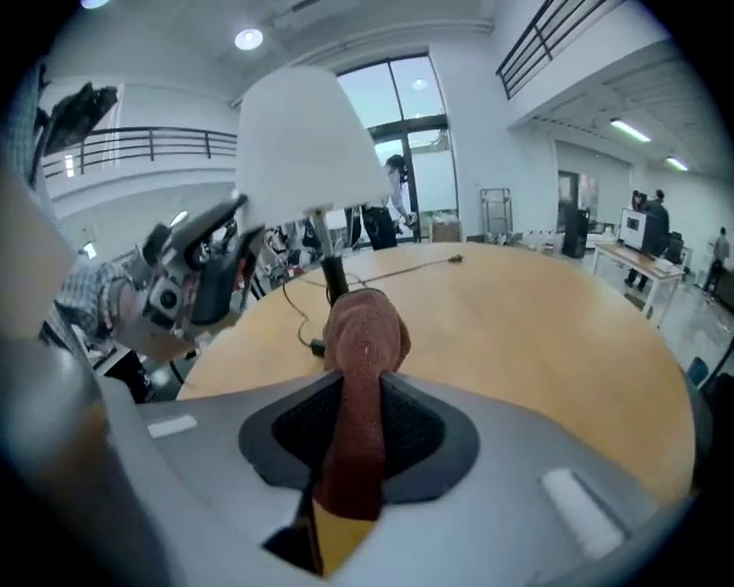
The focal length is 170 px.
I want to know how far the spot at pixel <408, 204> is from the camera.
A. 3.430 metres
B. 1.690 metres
A.
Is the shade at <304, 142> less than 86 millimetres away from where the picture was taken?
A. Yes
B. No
B.
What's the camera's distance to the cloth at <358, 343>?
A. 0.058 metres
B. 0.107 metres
B.
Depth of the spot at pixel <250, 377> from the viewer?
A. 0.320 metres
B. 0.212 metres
B.
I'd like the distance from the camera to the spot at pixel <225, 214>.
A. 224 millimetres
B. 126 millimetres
B.
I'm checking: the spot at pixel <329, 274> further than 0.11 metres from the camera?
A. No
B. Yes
B.
